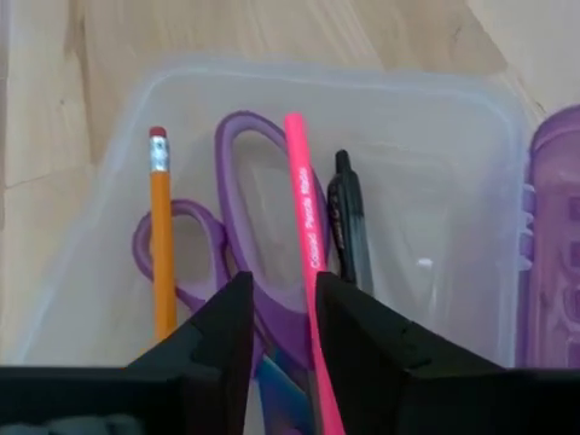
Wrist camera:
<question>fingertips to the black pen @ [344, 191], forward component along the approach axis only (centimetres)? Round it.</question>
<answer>4 centimetres.</answer>
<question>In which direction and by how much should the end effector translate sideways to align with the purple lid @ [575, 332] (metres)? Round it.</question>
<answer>Right by 0.09 metres.</answer>
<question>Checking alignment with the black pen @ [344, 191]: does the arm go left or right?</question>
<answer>Right.</answer>
